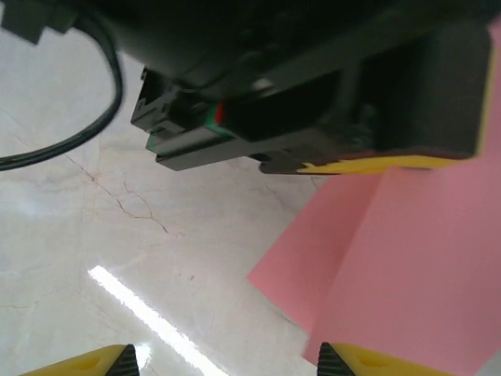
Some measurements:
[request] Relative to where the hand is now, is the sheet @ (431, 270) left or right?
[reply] Right
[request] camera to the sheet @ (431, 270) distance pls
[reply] About 15.8 cm
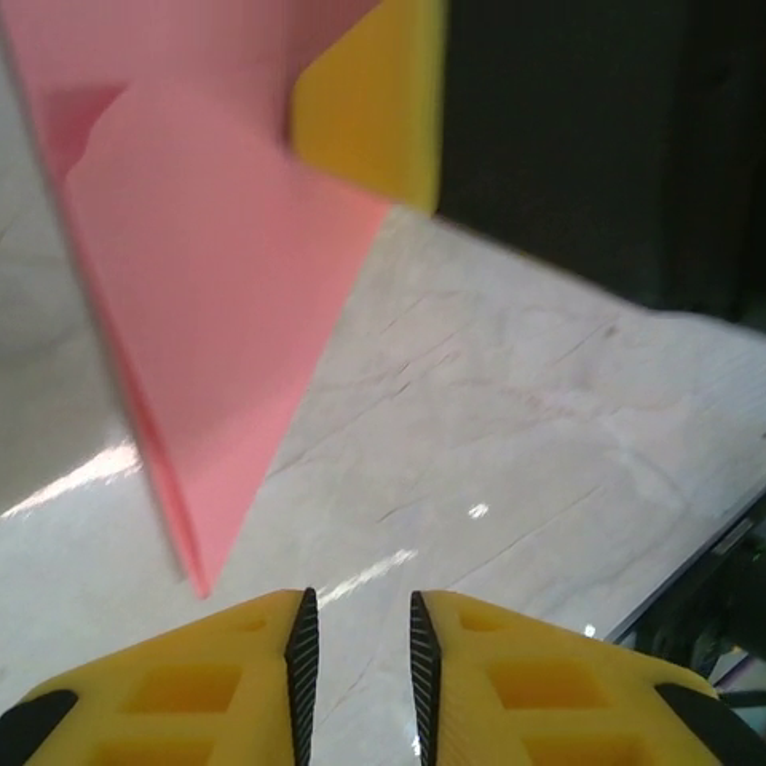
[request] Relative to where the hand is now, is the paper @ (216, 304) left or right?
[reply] Left
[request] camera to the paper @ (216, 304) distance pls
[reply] About 12.0 cm
